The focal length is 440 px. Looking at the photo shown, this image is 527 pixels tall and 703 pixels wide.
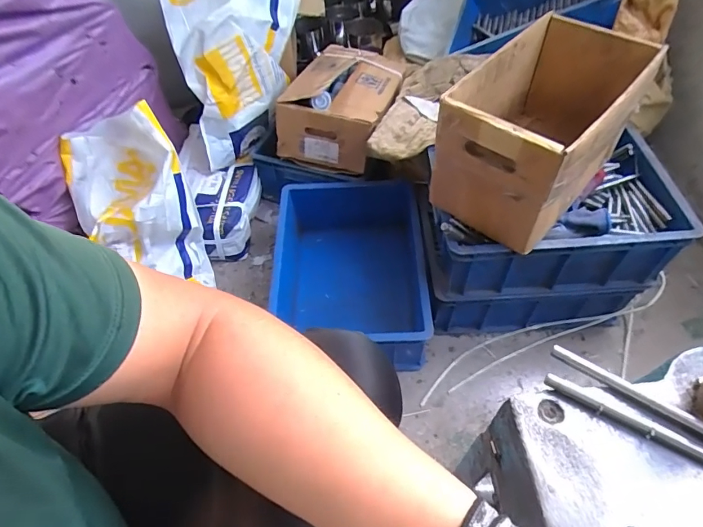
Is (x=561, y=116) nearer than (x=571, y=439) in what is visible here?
No

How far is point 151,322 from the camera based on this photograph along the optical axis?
0.30m

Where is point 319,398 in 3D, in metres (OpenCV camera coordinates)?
(-0.021, 0.089, 0.293)

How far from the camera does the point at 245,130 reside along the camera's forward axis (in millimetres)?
1068

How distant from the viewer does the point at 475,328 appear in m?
0.91

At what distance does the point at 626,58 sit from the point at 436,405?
2.164 ft

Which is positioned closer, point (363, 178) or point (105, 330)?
point (105, 330)

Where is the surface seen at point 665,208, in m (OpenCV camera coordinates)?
(0.544, -0.095, 0.769)

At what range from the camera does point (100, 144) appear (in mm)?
913

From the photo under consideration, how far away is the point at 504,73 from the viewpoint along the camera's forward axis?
28.49 inches

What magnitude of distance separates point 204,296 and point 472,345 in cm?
67.4

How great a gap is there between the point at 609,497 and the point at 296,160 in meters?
0.87

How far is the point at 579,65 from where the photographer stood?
2.410 feet

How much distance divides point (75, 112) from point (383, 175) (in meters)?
0.64

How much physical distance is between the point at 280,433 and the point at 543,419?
0.24 metres

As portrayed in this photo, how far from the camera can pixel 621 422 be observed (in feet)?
1.24

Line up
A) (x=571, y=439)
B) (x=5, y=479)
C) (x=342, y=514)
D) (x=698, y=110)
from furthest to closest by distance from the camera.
(x=698, y=110), (x=571, y=439), (x=342, y=514), (x=5, y=479)

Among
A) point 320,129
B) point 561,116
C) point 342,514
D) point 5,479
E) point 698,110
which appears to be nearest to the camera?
point 5,479

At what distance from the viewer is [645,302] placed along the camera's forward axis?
82.0cm

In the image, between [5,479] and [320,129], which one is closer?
[5,479]

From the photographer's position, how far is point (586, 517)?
341 millimetres

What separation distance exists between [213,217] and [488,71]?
0.65 meters

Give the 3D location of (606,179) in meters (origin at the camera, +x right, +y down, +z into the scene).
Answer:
(0.479, -0.158, 0.833)
